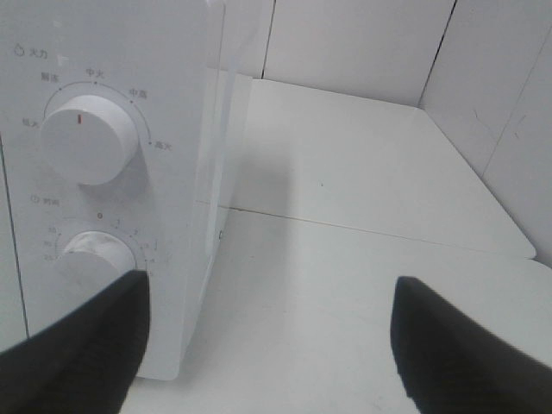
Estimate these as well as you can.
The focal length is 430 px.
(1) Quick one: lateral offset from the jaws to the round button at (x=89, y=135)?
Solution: Measured left/right from the fingertips, the round button at (x=89, y=135) sits 76 mm to the left.
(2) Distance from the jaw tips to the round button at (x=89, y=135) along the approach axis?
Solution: Projected onto the approach axis, the distance from the fingertips to the round button at (x=89, y=135) comes to 77 mm.
